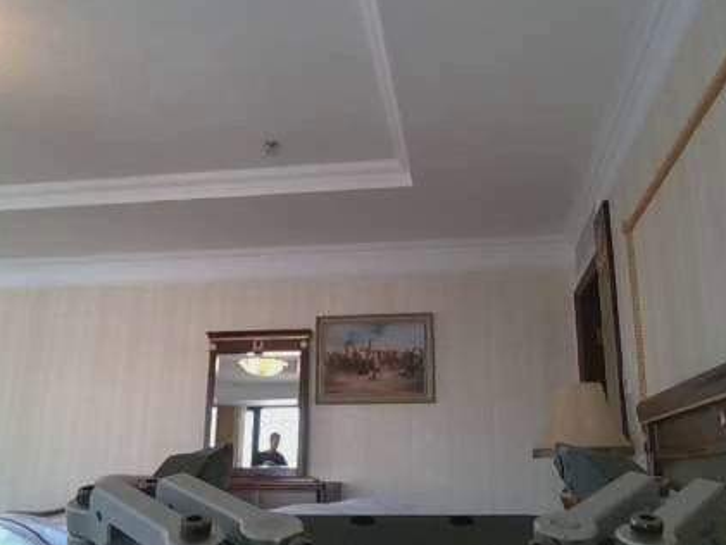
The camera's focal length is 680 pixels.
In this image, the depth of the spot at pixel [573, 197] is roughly 157.2 in.
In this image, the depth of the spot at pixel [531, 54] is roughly 106.0 in.
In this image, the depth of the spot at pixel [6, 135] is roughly 139.8 in.
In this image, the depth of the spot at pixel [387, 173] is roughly 151.8 in.
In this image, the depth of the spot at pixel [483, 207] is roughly 162.9 in.
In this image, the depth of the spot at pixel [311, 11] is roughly 103.6 in.
